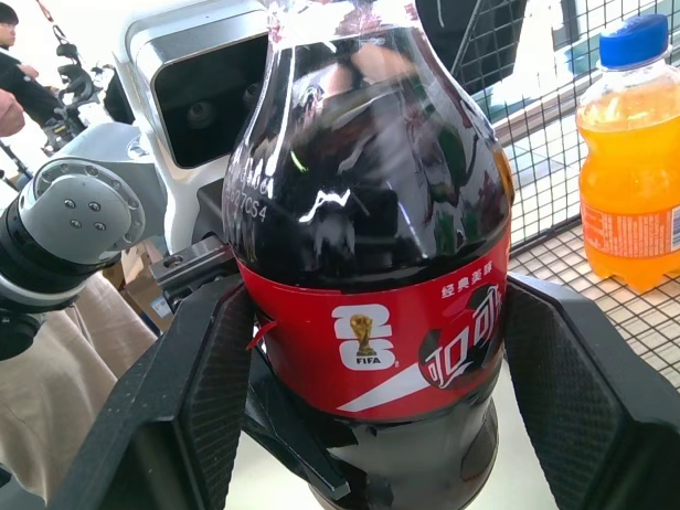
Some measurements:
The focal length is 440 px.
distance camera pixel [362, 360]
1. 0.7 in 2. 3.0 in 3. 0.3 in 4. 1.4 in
2
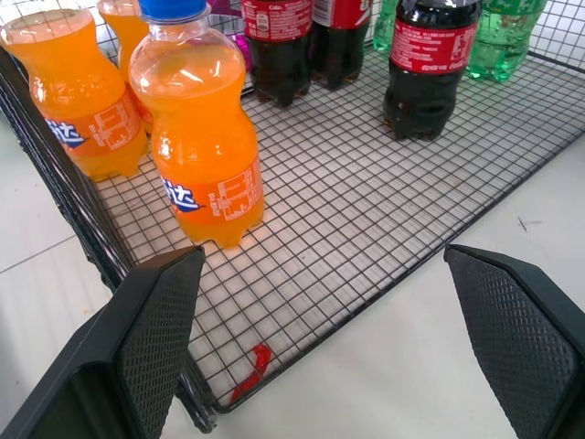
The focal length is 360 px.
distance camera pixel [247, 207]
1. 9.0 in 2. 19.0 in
1
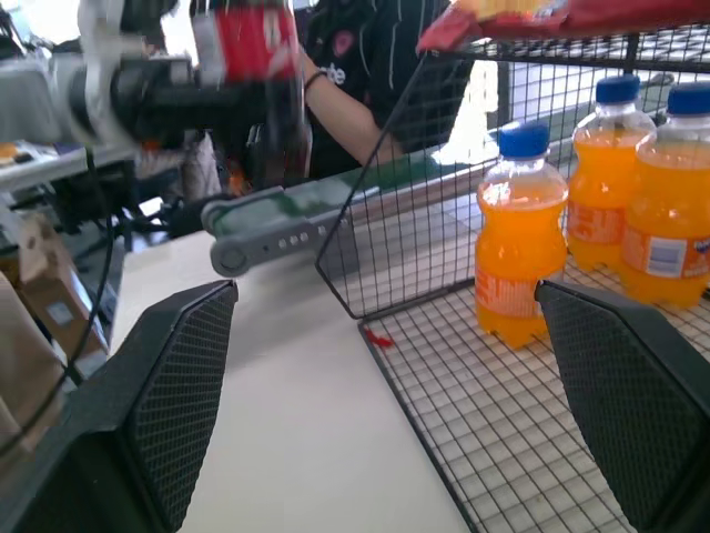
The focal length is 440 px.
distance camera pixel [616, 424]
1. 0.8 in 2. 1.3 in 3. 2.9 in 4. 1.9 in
3
